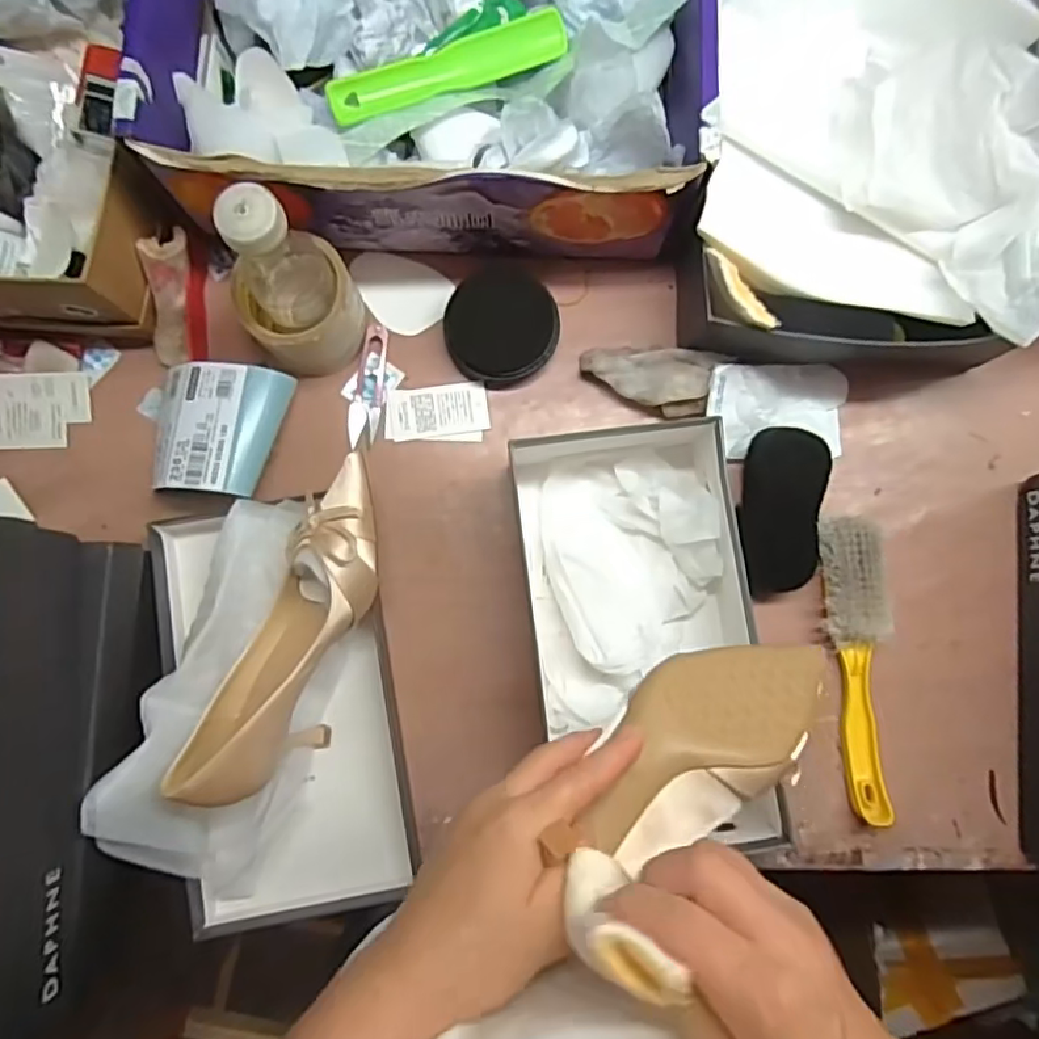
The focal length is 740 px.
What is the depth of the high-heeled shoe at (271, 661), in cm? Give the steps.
Opposite edges: (359, 451), (174, 804)
Physical span parallel to the image plane ≈ 29.4 cm
Span in the image = √((359 - 174)² + (804 - 451)²) = 399 px
Distance from the camera = focal length × physical span / span in the image = 740 × 29.4 / 399 = 54.5 cm
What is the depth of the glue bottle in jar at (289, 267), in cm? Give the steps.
Opposite edges: (237, 183), (336, 373)
Physical span parallel to the image plane ≈ 15.5 cm
Span in the image = √((336 - 237)² + (373 - 183)²) = 214 px
Distance from the camera = focal length × physical span / span in the image = 740 × 15.5 / 214 = 53.6 cm
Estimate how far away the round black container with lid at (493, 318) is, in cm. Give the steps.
Opposite edges: (500, 262), (500, 390)
Physical span parallel to the image plane ≈ 10.5 cm
Span in the image = 390 - 262 = 128 px
Distance from the camera = focal length × physical span / span in the image = 740 × 10.5 / 128 = 60.7 cm
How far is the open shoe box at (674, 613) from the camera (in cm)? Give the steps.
Opposite edges: (668, 424), (732, 844)
Physical span parallel to the image plane ≈ 32.6 cm
Span in the image = √((732 - 668)² + (844 - 424)²) = 425 px
Distance from the camera = focal length × physical span / span in the image = 740 × 32.6 / 425 = 56.8 cm
